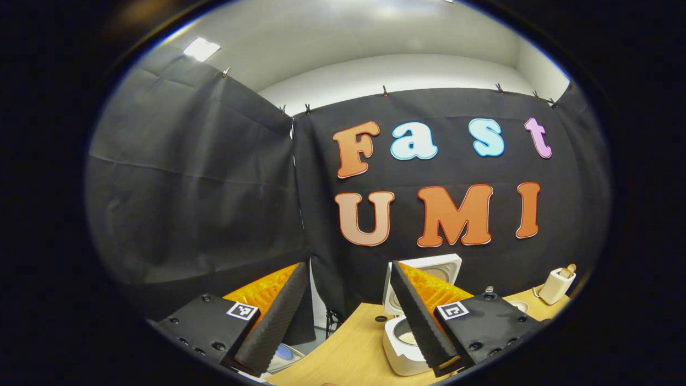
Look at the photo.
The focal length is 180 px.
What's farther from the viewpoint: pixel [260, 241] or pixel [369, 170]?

Looks like pixel [369, 170].

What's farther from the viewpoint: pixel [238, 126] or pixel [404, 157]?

Looks like pixel [404, 157].

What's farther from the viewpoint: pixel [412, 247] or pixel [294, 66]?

Looks like pixel [294, 66].

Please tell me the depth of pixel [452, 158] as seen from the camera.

Its depth is about 70.5 centimeters.

